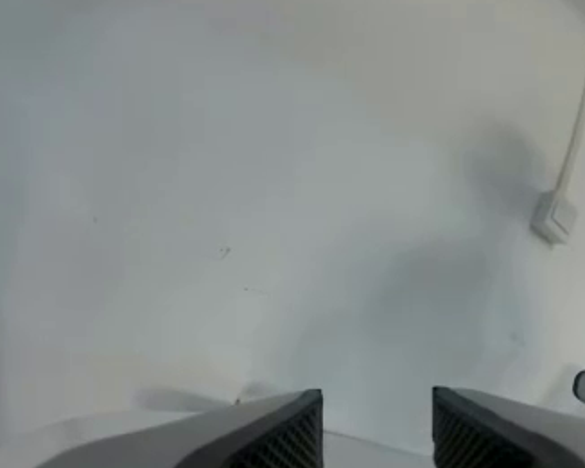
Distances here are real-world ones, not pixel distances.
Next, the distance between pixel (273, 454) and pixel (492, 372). 22.1 inches
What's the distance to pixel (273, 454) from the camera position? 2.8 inches
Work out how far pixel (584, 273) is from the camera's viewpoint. 15.6 inches
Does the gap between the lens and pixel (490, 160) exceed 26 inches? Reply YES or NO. NO
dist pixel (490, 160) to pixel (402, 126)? 7.6 inches
